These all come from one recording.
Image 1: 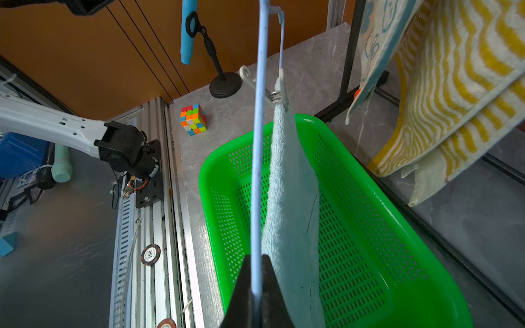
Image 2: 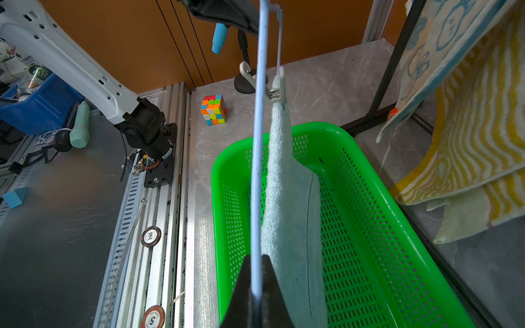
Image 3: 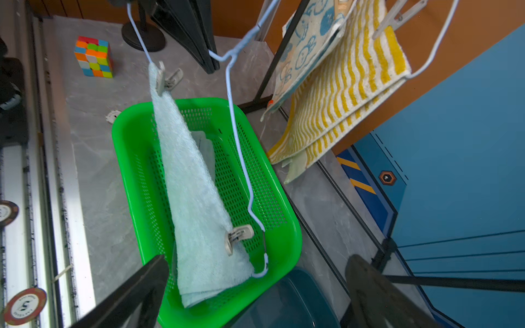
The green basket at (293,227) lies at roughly three hundred sixty-eight millimetres from the camera.
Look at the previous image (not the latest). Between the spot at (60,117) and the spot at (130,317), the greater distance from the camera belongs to the spot at (60,117).
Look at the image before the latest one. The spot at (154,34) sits five hundred seventy-three millimetres from the camera.
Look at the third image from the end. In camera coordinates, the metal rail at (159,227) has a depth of four hundred thirty millimetres.
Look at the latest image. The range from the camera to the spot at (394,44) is two hundred thirty millimetres.
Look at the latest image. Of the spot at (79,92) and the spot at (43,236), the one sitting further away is the spot at (79,92).
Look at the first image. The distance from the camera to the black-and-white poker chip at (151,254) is three hundred ninety-seven millimetres.
